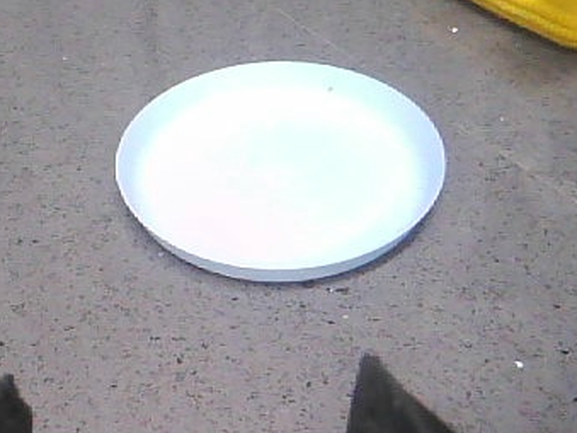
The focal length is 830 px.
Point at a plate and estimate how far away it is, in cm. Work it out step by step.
Pixel: (271, 173)
Endpoints: (116, 171), (443, 171)
Size in pixels = 443 - 116 = 327 px
Real size: about 17.9 cm
Depth = focal length * real size / size in pixels = 830 * 17.9 / 327 = 45.4 cm
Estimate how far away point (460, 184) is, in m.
0.466
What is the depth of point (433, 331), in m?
0.396
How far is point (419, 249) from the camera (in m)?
0.433
